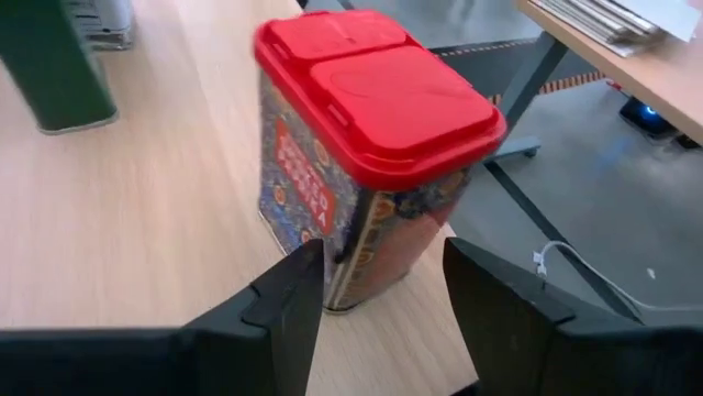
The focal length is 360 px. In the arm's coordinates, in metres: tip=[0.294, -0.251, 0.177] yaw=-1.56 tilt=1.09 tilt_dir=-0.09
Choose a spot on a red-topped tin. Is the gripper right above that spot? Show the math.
Red-topped tin: pixel (403, 124)
Where the gripper would land: (386, 257)
Offset right in the picture ≈ -0.008 m (as if seen from straight overhead; perspective puts the point's pixel right of the landing spot)
Offset up in the picture ≈ 0.004 m
Picture right, in the arm's axes = (cos(yaw), sin(yaw)) = (cos(-1.56), sin(-1.56)) = (0.011, -1.000)
Picture up, in the arm's axes = (-sin(yaw), cos(yaw)) = (1.000, 0.011)
Move = offset right × picture right + offset up × picture up = -0.008 × (0.011, -1.000) + 0.004 × (1.000, 0.011) = (0.004, 0.008) m
Target = tip + move = (0.294, -0.251) + (0.004, 0.008) = (0.298, -0.243) m
Distance to move = √(0.004² + 0.008²) = 0.009 m
Lined up (within 0.02 m)? 0.009 < 0.02, so yes
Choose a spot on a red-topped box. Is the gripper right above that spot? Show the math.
Red-topped box: pixel (381, 125)
Where the gripper would land: (386, 257)
Offset right in the picture ≈ -0.013 m
Offset up in the picture ≈ 0.002 m
Picture right, in the arm's axes = (cos(yaw), sin(yaw)) = (cos(-1.56), sin(-1.56)) = (0.011, -1.000)
Picture up, in the arm's axes = (-sin(yaw), cos(yaw)) = (1.000, 0.011)
Move = offset right × picture right + offset up × picture up = -0.013 × (0.011, -1.000) + 0.002 × (1.000, 0.011) = (0.002, 0.013) m
Target = tip + move = (0.294, -0.251) + (0.002, 0.013) = (0.296, -0.238) m
Distance to move = √(0.002² + 0.013²) = 0.013 m
Lined up (within 0.02 m)? 0.013 < 0.02, so yes
